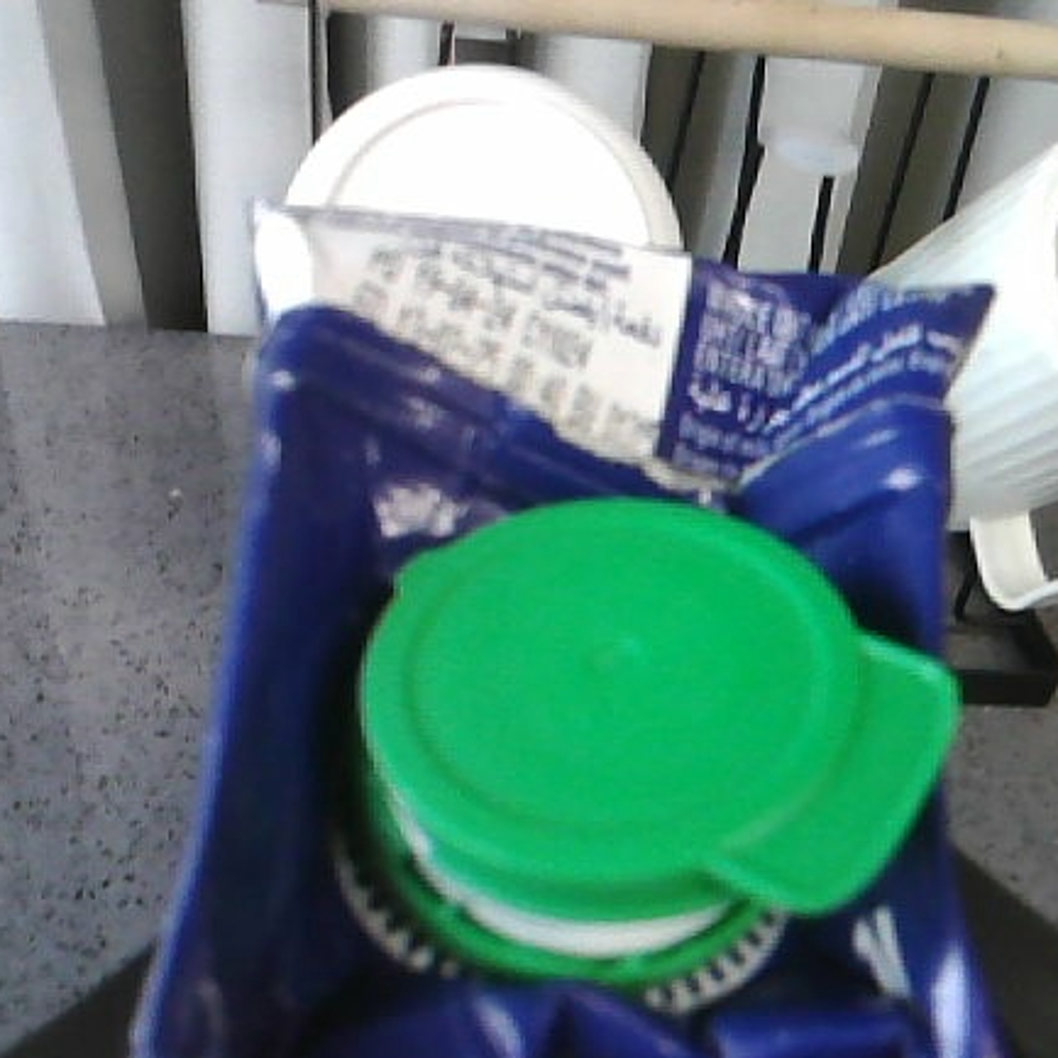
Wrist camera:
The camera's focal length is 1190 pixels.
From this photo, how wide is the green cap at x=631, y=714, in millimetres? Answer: approx. 35 mm
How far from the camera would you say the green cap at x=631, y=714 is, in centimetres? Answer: approx. 7.2 cm
